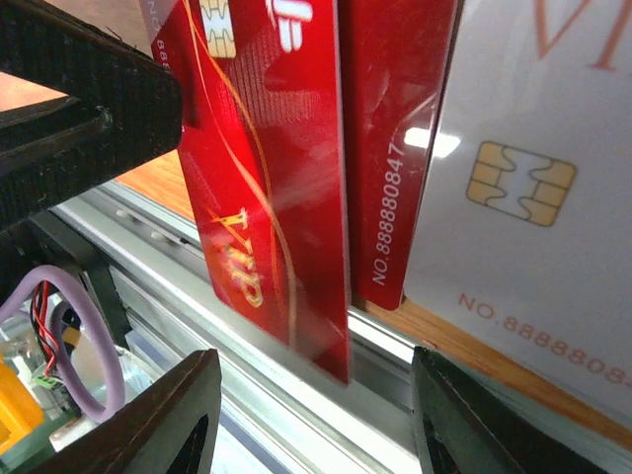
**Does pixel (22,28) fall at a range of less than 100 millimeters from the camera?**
Yes.

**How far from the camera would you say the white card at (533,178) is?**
47 millimeters.

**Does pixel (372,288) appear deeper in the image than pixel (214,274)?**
No.

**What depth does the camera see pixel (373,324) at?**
109 millimeters.

